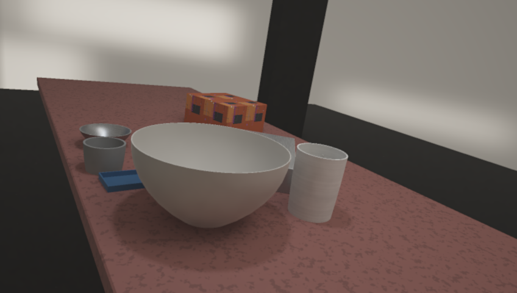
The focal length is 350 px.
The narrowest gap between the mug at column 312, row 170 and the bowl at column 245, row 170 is 2.6 centimetres.
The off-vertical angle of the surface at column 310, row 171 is 1 deg.
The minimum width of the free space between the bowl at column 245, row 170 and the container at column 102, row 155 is 9.0 centimetres.
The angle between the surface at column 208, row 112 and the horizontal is 90 deg.
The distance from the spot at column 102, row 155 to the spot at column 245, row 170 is 23.4 centimetres.
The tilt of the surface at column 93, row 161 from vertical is 6 deg.
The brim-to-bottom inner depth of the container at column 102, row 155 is 4.4 centimetres.
